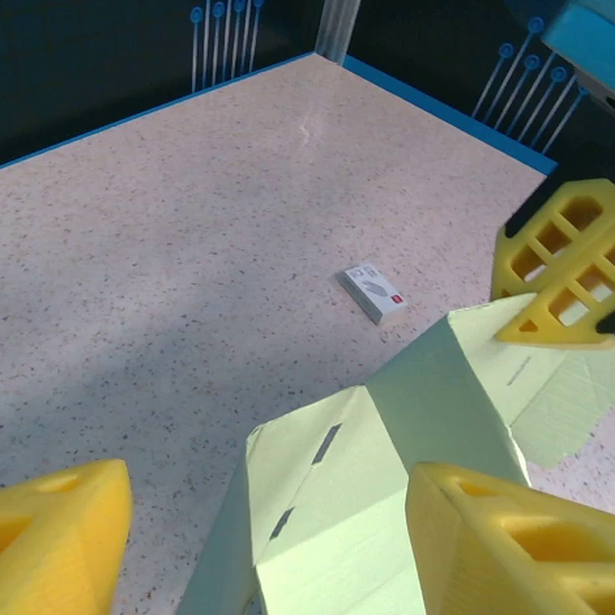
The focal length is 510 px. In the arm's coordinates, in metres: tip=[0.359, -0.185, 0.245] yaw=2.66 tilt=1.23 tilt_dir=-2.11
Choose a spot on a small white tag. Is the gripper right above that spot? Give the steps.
Small white tag: at (372, 291)
Spot straight below the gripper: below the picture
Error right in the picture ≈ 0.123 m
Error up in the picture ≈ 0.267 m
Picture right, in the arm's axes = (cos(yaw), sin(yaw)) = (cos(2.66), sin(2.66)) = (-0.886, 0.463)
Picture up, in the arm's axes = (-sin(yaw), cos(yaw)) = (-0.463, -0.886)
Move = error right × picture right + error up × picture up = 0.123 × (-0.886, 0.463) + 0.267 × (-0.463, -0.886) = (-0.233, -0.180) m
Goal = tip + move = (0.359, -0.185) + (-0.233, -0.180) = (0.126, -0.365) m
Length of the move = √((-0.233)² + (-0.180)²) = 0.294 m
Lined up (within 0.02 m)? 0.294 ≥ 0.02, so no
